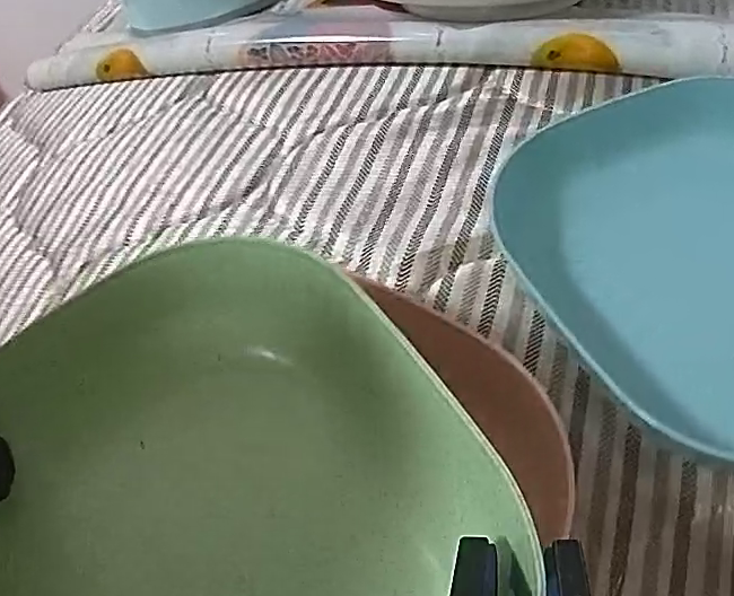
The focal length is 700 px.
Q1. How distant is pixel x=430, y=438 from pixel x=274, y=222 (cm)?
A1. 14.9 centimetres

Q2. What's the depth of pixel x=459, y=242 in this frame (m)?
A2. 0.232 metres

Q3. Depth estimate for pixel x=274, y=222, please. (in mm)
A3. 263 millimetres

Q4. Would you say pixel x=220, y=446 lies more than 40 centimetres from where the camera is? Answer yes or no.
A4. no

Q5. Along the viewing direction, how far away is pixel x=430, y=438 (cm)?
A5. 13.3 centimetres

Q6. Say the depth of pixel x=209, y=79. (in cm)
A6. 35.4 centimetres

